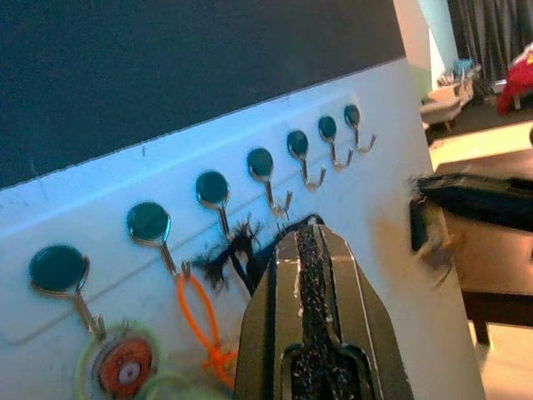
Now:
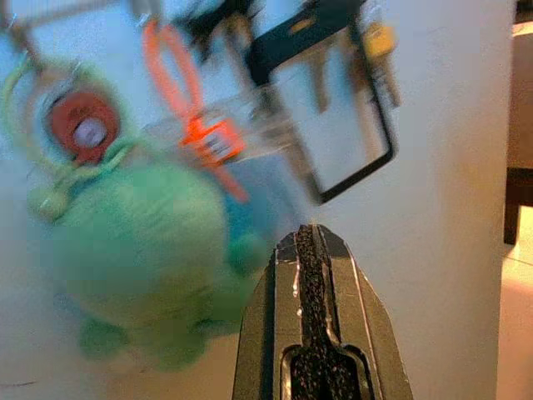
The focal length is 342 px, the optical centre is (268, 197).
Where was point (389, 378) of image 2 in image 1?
on the gripper
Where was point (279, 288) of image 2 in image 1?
on the gripper
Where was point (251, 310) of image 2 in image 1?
on the gripper
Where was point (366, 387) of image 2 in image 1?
on the gripper
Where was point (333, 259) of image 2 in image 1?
on the gripper
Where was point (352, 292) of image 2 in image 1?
on the gripper
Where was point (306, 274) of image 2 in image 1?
on the gripper
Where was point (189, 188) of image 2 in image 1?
out of view
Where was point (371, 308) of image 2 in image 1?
on the gripper
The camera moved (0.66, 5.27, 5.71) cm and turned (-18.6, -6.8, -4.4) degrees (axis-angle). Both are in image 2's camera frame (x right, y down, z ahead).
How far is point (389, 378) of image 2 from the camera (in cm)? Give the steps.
In image 1: it moves with the camera, so can't triangulate
Depth by eye: about 6.2 cm
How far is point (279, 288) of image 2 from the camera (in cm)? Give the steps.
In image 1: it moves with the camera, so can't triangulate
Depth by eye: about 7.7 cm
